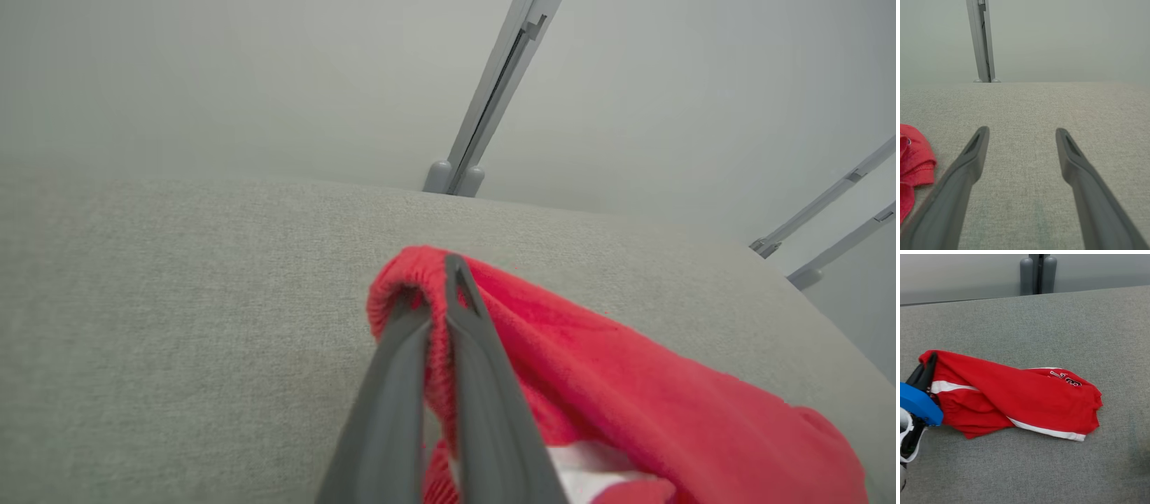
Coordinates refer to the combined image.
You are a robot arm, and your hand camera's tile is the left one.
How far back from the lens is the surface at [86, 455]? approximately 4.8 inches
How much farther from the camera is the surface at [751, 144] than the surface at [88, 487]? approximately 24.8 inches
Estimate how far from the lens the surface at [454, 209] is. approximately 12.8 inches
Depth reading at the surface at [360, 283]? approximately 8.7 inches
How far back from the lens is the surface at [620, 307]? approximately 11.3 inches
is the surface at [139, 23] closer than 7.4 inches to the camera no
